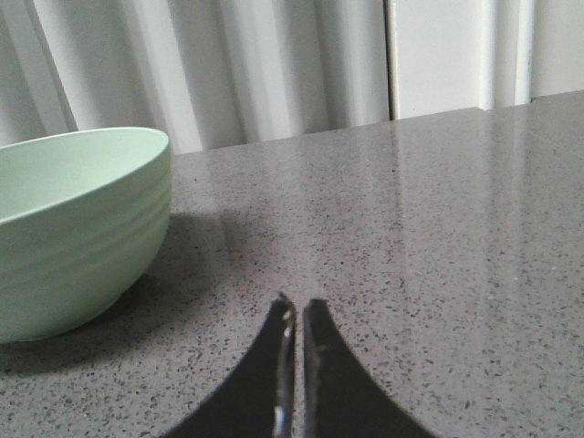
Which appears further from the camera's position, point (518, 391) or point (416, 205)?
point (416, 205)

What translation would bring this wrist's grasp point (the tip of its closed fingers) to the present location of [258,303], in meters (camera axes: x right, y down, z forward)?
(-0.024, 0.027, 0.163)

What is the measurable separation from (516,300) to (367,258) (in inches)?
3.78

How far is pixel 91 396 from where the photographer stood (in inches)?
8.97

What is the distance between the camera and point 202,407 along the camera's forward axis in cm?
7.1

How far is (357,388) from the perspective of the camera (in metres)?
0.075

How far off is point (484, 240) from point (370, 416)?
0.879 ft

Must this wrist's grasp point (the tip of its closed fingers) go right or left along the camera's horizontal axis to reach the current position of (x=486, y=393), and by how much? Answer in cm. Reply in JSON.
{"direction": "right", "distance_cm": 8.2}

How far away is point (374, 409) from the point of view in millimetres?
69

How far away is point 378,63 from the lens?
24.08 inches

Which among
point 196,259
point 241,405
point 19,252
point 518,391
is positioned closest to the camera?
point 241,405

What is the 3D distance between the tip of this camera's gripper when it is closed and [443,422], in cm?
10.6

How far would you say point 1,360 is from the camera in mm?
265

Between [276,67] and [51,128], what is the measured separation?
1.116 ft

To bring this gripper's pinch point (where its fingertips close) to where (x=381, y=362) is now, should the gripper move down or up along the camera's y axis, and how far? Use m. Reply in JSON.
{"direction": "down", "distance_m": 0.043}

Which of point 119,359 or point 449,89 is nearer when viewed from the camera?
point 119,359

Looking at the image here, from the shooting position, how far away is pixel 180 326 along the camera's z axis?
0.270 metres

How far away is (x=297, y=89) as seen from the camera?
0.625m

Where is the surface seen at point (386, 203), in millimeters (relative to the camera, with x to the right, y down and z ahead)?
(79, -6, 388)

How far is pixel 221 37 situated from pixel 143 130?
323 millimetres

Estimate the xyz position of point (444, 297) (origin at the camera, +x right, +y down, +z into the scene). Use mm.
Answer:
(86, 51, 257)

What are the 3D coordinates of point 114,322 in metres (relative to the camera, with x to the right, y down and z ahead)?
(-0.114, 0.071, 0.283)

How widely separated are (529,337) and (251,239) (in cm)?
21.1

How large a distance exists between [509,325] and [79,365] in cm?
23.2

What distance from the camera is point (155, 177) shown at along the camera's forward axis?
0.267 m

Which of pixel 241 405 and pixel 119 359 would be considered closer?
pixel 241 405

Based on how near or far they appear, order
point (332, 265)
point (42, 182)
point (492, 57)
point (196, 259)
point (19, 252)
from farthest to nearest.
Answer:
point (492, 57), point (42, 182), point (196, 259), point (332, 265), point (19, 252)
